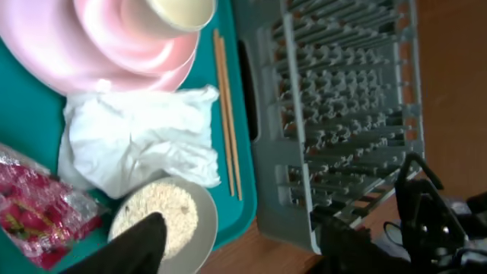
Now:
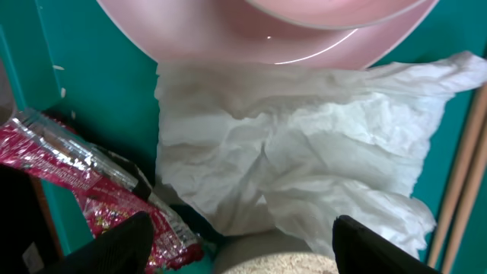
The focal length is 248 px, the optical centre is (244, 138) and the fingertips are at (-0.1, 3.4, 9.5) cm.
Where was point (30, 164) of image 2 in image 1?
out of view
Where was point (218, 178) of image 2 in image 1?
[108, 159]
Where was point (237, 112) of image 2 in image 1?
[115, 118]
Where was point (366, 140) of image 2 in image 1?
[181, 128]
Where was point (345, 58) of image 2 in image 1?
[164, 87]
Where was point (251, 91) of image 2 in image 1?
[122, 105]
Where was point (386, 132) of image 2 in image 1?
[188, 122]
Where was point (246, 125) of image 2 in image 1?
[120, 125]
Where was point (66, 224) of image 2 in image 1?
out of view
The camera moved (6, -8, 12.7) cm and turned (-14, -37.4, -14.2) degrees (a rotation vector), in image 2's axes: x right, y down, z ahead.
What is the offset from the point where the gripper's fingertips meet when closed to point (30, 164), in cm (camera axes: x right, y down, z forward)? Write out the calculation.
In image 1: out of view, so can't triangulate
Estimated depth ≈ 12.3 cm
Right of the camera ≈ -10.8 cm
Down from the camera ≈ 1.3 cm
Offset = (right, down, depth) − fingertips = (-10.8, 1.3, 12.3) − (-0.1, 3.4, 9.5) = (-10.7, -2.1, 2.8) cm
Between the fingers? no
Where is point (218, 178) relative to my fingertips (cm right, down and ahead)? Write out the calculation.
In image 1: (108, 159)
Lens distortion: small
Without the rotation = (108, 159) rotated by (14, 37.4, 14.2) degrees = (287, 86)
Shift in y = 86 − 178 = -92 px
Pixels from centre = 86 − 138 = -52 px
Depth = (focal length × move down − pixels from centre × move ahead) / shift = (248 × (-8) − (-52) × 12.7) / (-92) = (-1984 − (-660.4)) / (-92) = -1323.6 / (-92) = 14.4 cm
Right of the camera = (x − centre x) × depth / focal length = (218 − 244) × 14.4 / 248 = -1.5 cm
Down from the camera = (y − centre y) × depth / focal length = (178 − 138) × 14.4 / 248 = 2.3 cm
Offset = (right, down, depth) − fingertips = (-1.5, 2.3, 14.4) − (-0.1, 3.4, 9.5) = (-1.4, -1.1, 4.9) cm
Between the fingers? no
